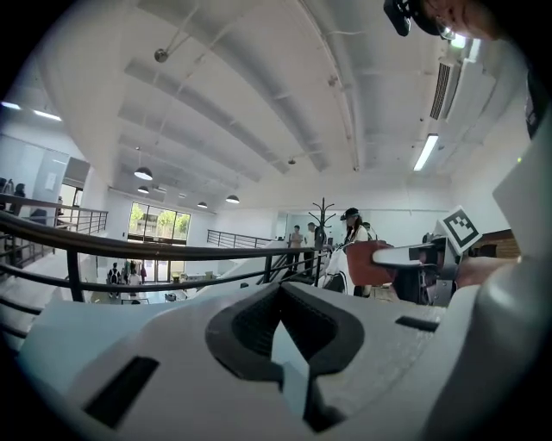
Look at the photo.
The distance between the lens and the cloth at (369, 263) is nineteen centimetres.
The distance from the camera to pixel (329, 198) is four hundred two centimetres.
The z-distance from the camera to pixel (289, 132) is two hundred eighty-eight centimetres.
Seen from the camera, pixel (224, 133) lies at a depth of three hundred one centimetres.
